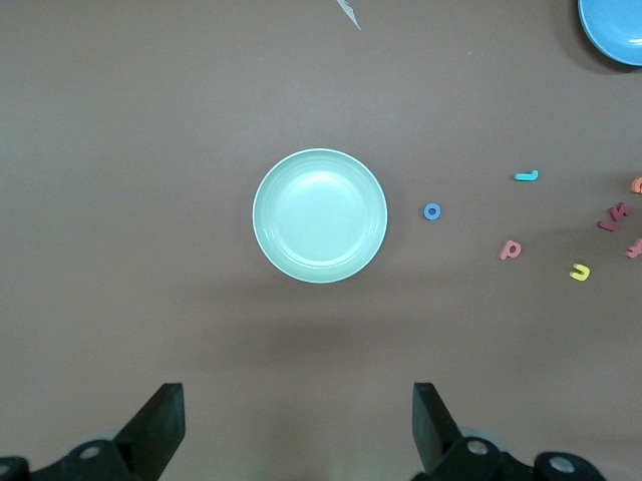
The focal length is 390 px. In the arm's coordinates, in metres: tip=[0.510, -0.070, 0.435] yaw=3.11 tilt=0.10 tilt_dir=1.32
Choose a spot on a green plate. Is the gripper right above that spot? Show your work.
Green plate: pixel (319, 215)
Where the gripper would land: (323, 233)
Offset right in the picture ~ -0.005 m
Offset up in the picture ~ 0.027 m
Picture right, in the arm's axes = (cos(yaw), sin(yaw)) = (cos(3.11), sin(3.11)) = (-1.000, 0.032)
Picture up, in the arm's axes = (-sin(yaw), cos(yaw)) = (-0.032, -1.000)
Move = offset right * picture right + offset up * picture up = -0.005 * (-1.000, 0.032) + 0.027 * (-0.032, -1.000) = (0.004, -0.027) m
Target = tip + move = (0.510, -0.070) + (0.004, -0.027) = (0.514, -0.097) m
Length of the move = sqrt(0.004**2 + (-0.027)**2) = 0.027 m
Lined up (within 0.02 m)? 0.027 >= 0.02, so no
